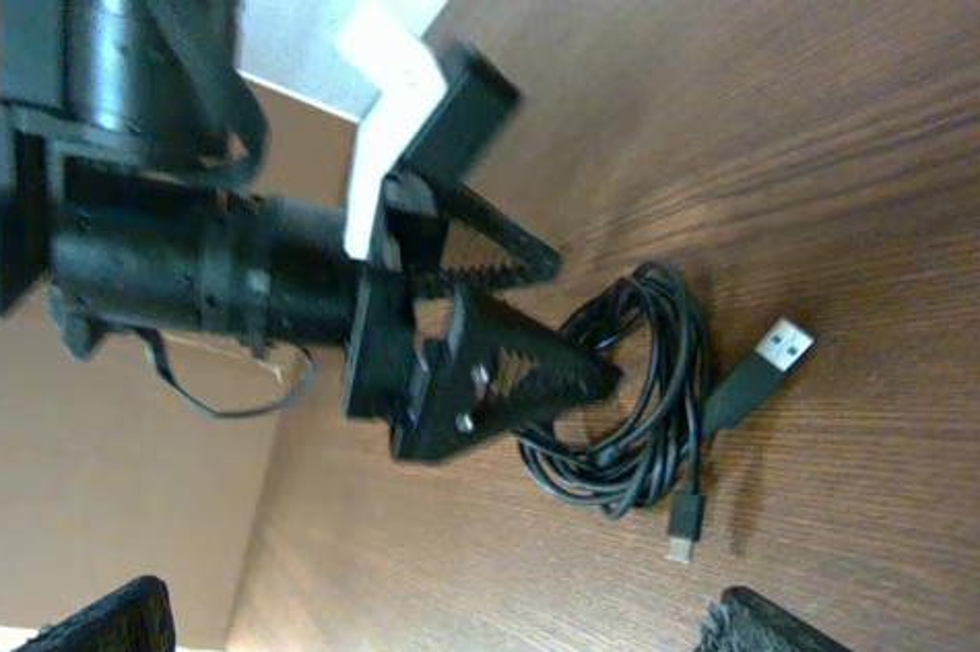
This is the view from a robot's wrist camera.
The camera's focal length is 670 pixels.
Would cropping away the left half of this picture keep the coil near (x=650, y=390) in view? yes
Suppose the left side of the image were blacked out. Would the USB plug near (x=785, y=341) be hidden? no
